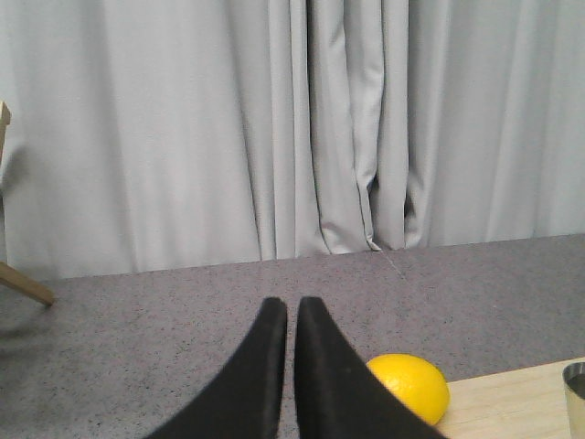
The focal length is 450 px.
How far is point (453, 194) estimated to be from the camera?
31.47 inches

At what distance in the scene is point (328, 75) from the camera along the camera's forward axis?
2.109 feet

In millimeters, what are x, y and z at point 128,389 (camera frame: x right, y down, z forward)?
(-173, 198, 479)

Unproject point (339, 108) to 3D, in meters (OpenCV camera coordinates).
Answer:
(0.068, -0.135, 0.659)

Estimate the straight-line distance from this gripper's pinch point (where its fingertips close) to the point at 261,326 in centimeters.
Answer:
2.3

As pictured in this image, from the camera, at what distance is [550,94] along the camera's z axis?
0.763 meters

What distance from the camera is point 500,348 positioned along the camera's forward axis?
0.536 meters

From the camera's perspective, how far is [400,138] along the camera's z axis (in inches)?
27.43

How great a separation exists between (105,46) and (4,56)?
122mm

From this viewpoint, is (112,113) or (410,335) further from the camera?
(112,113)

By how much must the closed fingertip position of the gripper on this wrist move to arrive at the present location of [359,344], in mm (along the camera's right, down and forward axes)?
(81, 140, 430)

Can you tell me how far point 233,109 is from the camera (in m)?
0.661

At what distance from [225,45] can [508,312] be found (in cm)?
52.9

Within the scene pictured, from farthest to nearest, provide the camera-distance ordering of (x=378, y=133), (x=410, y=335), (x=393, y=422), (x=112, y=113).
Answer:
(x=378, y=133)
(x=112, y=113)
(x=410, y=335)
(x=393, y=422)

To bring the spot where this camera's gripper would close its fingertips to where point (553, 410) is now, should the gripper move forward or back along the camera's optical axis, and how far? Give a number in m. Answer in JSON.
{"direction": "forward", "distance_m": 0.309}

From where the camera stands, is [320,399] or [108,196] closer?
[320,399]

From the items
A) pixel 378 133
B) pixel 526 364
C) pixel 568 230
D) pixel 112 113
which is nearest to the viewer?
pixel 526 364

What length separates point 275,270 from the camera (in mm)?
719

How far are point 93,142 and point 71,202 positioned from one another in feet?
0.315

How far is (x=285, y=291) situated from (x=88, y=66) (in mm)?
412

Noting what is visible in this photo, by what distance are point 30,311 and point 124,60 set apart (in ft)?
1.204

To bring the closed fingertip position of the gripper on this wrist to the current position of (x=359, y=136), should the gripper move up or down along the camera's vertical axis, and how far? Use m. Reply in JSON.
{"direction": "up", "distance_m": 0.130}

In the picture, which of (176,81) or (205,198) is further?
(205,198)

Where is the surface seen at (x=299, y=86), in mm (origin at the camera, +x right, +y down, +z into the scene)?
(9, -163, 642)

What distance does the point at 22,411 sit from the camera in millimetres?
451

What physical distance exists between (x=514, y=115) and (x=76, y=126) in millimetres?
665

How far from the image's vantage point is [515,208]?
2.639 feet
